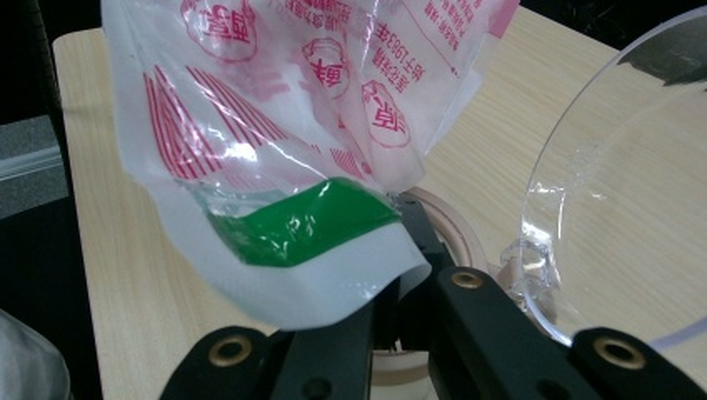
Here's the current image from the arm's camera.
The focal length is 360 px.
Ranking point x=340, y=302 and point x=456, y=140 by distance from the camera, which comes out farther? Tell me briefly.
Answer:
point x=456, y=140
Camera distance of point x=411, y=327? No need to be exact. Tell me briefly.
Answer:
I'd estimate 8 centimeters.
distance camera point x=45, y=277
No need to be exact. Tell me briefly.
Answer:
Approximately 31 centimeters.
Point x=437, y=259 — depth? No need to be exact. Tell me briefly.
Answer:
I'd estimate 9 centimeters.
